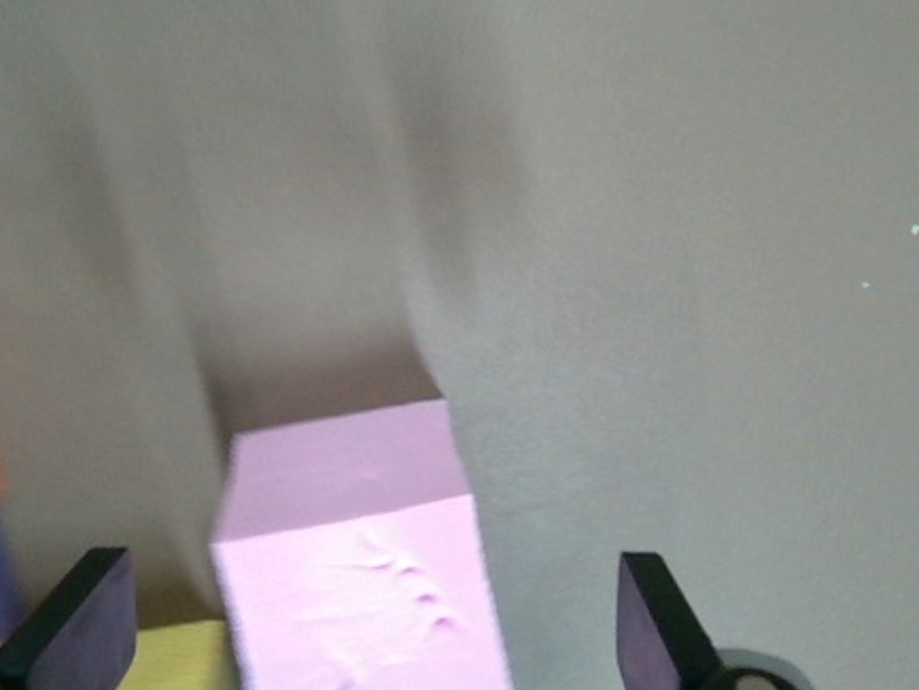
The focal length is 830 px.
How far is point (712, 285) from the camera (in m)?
0.24
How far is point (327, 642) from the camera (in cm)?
17.4
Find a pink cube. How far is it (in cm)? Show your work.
Pixel: (355, 580)
Edge pixels: (226, 601), (480, 549)
Size in pixels = sqrt((480 - 226)^2 + (601 - 549)^2) = 259 px
Actual size: about 5.4 cm
Distance = focal length * actual size / size in pixels = 830 * 5.4 / 259 = 17.3 cm
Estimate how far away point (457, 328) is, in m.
0.24
